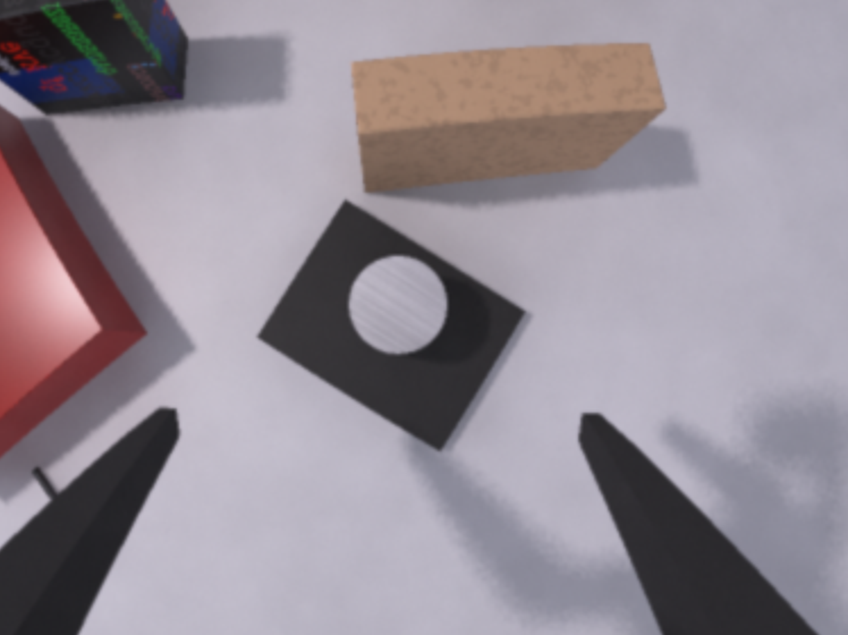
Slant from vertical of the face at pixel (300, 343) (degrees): 90
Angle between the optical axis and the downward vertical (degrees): 5
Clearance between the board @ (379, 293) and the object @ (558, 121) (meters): 0.007
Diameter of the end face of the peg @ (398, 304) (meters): 0.032
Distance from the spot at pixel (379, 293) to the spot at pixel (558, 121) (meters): 0.080
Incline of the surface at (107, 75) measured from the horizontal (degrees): 90
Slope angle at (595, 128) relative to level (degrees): 90
